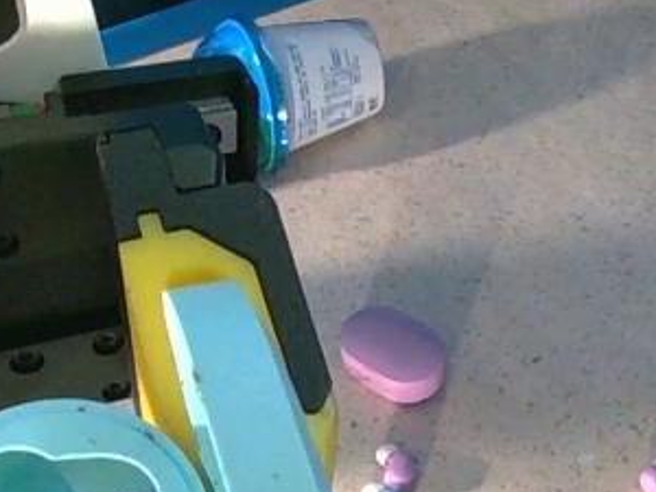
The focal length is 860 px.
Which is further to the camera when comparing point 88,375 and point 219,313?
point 88,375

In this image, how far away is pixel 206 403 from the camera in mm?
80

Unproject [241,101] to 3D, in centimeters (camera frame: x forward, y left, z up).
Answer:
(16.1, 1.6, 2.6)

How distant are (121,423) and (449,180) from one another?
47.0 centimetres

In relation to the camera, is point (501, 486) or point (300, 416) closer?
point (300, 416)

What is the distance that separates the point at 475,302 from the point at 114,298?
35.1 cm

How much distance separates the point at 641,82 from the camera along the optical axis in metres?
0.615

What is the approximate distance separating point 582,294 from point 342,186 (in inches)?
6.74

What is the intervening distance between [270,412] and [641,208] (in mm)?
493

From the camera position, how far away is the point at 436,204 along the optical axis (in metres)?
0.548

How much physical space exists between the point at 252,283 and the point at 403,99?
0.512 m

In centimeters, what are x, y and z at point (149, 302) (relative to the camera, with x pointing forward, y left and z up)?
(12.5, 2.6, -0.8)

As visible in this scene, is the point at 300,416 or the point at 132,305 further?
the point at 132,305

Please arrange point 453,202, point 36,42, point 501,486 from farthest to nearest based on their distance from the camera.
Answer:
point 453,202
point 501,486
point 36,42

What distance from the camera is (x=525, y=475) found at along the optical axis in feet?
1.343

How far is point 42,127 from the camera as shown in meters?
0.140

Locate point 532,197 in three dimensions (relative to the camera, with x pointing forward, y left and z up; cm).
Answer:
(54.3, -12.9, 2.9)

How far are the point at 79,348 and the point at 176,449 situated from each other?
6.3 cm

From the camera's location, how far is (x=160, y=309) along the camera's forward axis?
4.89 inches

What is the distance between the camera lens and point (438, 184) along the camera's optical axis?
55.9cm

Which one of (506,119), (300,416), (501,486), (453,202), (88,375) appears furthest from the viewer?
(506,119)

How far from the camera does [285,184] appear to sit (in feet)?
1.876

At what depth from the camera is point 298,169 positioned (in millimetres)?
581
